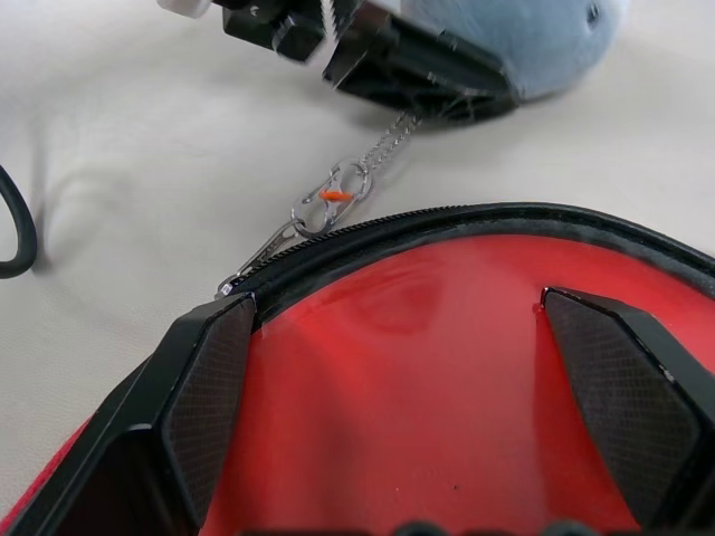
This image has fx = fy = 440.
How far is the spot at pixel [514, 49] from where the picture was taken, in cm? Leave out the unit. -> 14.3
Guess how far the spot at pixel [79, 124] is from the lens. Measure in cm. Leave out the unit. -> 18.4
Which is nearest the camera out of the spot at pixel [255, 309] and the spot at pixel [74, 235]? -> spot at pixel [255, 309]
